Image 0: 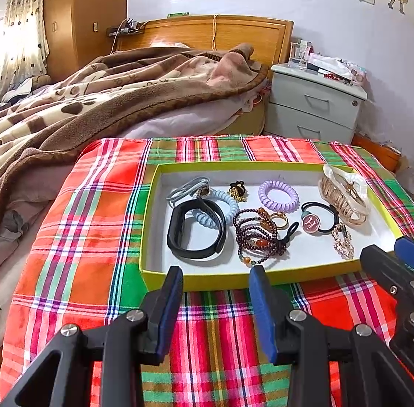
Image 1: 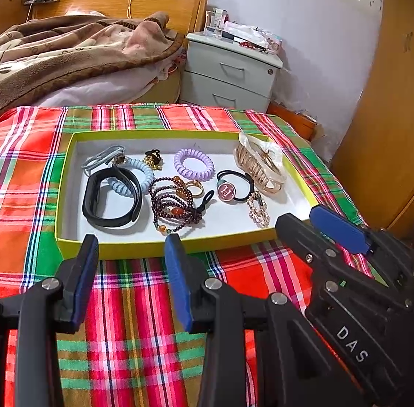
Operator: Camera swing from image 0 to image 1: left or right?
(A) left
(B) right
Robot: (B) right
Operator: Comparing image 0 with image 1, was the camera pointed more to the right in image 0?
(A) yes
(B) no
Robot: (B) no
